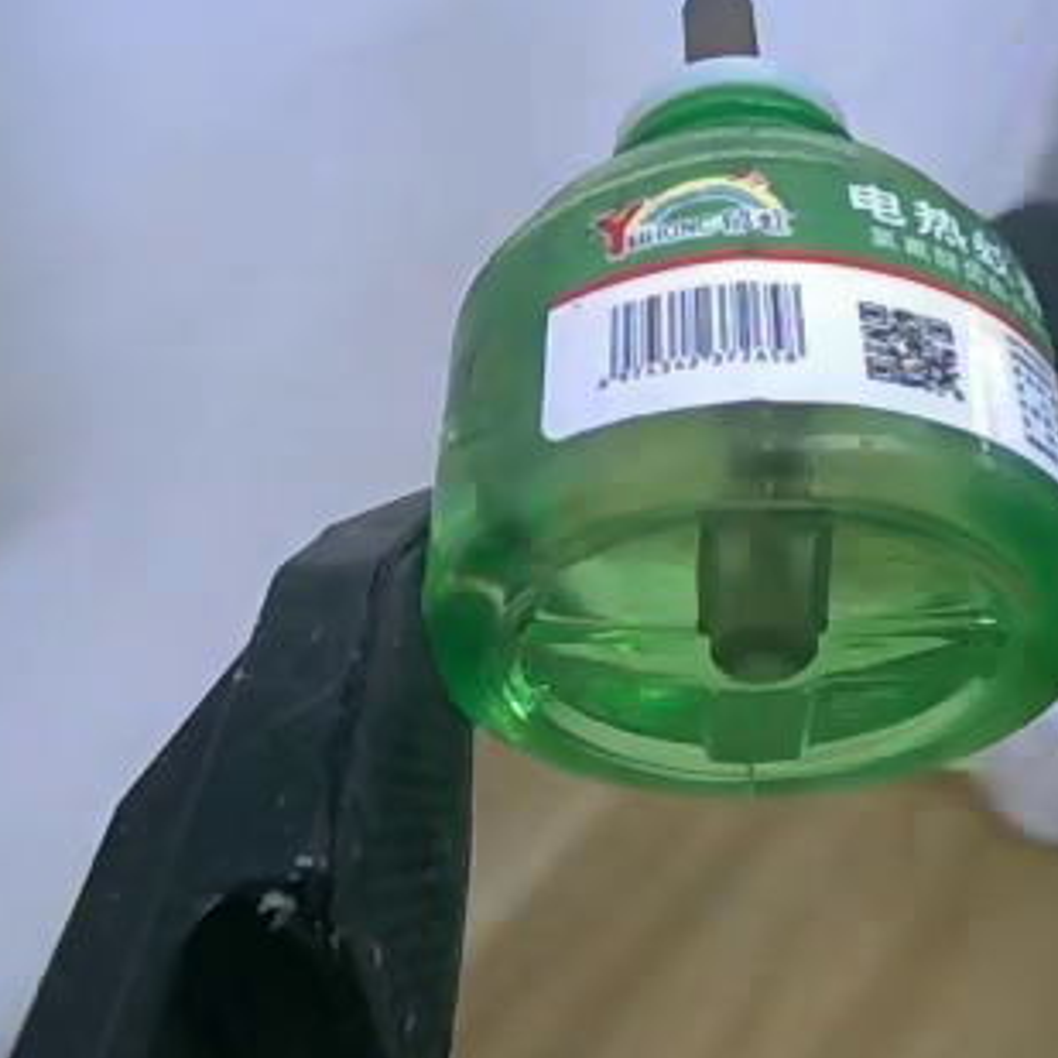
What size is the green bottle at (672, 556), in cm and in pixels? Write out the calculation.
True size ≈ 4.7 cm
Opposite edges: (502, 735), (985, 230)
Apparent size = √((985 - 502)² + (735 - 230)²) = 699 px
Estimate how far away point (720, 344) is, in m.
0.078
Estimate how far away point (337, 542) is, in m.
0.092
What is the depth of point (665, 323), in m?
0.080
